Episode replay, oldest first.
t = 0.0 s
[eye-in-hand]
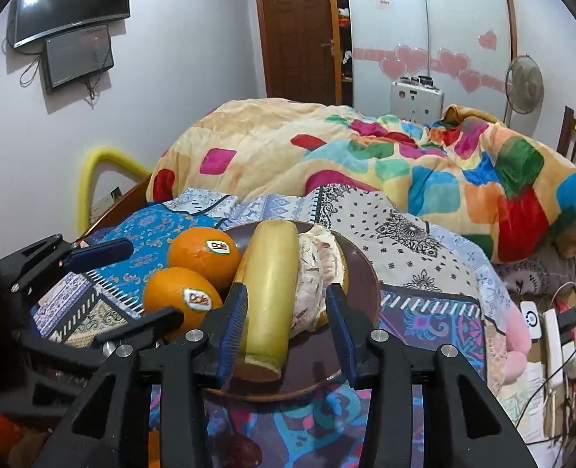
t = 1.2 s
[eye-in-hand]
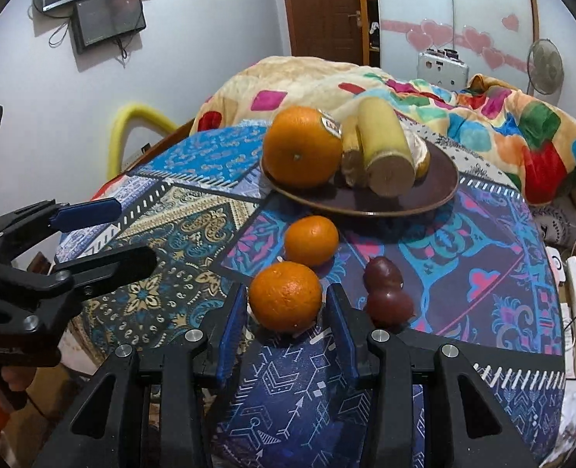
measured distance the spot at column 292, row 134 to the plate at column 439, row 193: 12.8 cm.
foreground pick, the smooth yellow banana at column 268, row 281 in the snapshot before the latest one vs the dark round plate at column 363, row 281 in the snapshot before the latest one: The smooth yellow banana.
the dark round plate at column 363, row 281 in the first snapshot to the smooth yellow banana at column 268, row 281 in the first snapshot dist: 9.2 cm.
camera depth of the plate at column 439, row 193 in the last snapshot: 16.9 cm.
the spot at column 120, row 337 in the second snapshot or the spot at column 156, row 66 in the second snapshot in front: The spot at column 120, row 337 in the second snapshot.
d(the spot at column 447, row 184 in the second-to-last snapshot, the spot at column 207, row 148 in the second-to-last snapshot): 59.9 cm.
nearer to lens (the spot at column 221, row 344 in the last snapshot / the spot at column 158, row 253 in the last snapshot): The spot at column 221, row 344 in the last snapshot.
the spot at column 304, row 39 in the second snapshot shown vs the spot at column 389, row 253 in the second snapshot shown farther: The spot at column 304, row 39 in the second snapshot shown.
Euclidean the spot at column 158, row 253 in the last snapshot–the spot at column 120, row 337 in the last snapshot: 7.7 cm.
